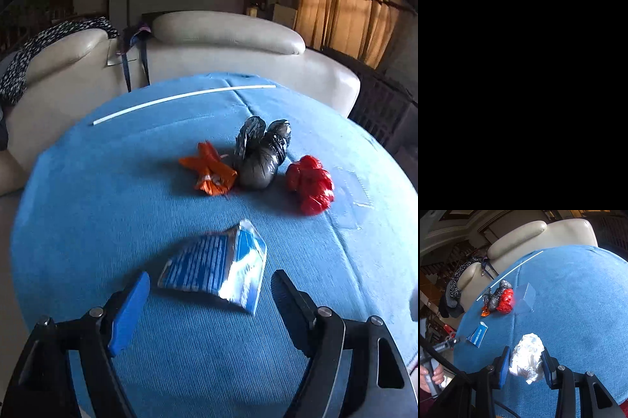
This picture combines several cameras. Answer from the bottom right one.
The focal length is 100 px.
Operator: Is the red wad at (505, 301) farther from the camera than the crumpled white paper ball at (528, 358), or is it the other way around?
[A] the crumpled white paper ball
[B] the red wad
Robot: [B] the red wad
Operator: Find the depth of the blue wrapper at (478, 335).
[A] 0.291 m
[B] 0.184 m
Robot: [A] 0.291 m
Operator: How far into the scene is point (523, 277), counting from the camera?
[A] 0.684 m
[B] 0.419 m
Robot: [B] 0.419 m
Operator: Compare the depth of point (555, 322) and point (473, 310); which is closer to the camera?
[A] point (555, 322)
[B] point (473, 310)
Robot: [A] point (555, 322)
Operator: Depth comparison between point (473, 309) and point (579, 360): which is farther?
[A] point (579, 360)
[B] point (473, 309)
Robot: [B] point (473, 309)
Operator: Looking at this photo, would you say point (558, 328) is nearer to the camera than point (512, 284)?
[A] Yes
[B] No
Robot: [A] Yes
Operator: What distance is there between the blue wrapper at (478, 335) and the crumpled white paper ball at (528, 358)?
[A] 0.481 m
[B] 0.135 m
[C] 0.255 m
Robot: [C] 0.255 m
